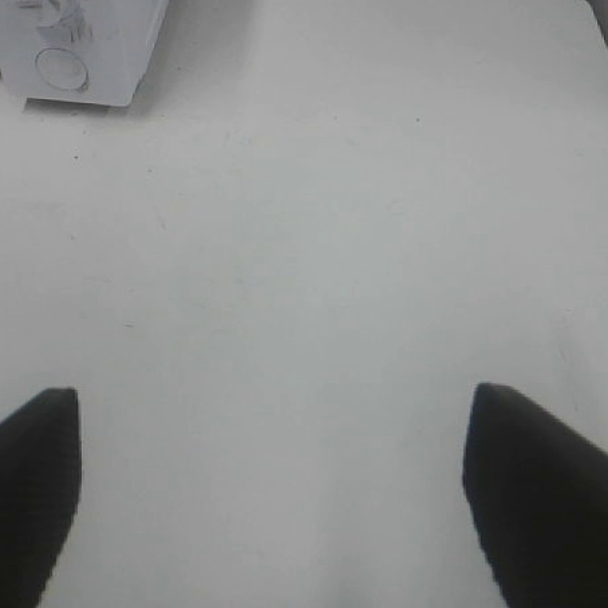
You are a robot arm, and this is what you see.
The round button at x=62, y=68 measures 0.035 meters across.
